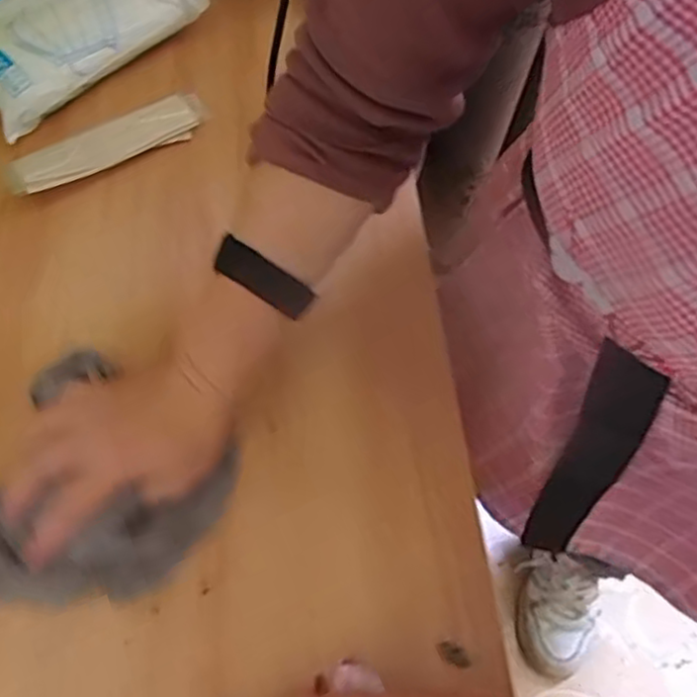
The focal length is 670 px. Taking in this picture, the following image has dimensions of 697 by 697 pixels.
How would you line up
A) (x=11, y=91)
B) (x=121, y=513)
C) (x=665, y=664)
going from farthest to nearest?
(x=665, y=664) → (x=11, y=91) → (x=121, y=513)

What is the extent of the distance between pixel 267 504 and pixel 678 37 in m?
0.363

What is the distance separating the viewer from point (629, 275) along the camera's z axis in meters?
0.274

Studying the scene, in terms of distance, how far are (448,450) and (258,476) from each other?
0.140m

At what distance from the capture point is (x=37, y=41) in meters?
0.559

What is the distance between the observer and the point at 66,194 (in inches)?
21.94

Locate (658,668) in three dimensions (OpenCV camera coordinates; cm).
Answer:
(42.6, 45.1, 118.0)

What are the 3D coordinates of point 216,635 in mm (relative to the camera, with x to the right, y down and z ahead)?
(-86, 173, 433)

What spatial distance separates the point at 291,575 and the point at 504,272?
0.837 feet

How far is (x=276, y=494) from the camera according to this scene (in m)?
0.477

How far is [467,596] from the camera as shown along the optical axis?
1.546 feet

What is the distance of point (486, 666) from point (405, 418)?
0.158m

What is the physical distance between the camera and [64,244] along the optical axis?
0.546 m

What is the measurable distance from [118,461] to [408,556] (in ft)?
0.655

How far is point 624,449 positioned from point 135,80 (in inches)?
21.15

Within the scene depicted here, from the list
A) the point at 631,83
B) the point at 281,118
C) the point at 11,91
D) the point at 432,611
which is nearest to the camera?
the point at 631,83

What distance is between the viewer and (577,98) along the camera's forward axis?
0.258m

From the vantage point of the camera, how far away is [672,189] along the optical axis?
24.1cm

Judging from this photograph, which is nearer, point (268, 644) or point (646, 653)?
point (268, 644)

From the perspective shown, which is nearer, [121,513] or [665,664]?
[121,513]

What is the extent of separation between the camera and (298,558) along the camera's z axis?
1.530 ft

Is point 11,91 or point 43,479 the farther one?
point 11,91

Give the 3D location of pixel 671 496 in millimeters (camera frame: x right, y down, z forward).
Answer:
(221, 100, 566)
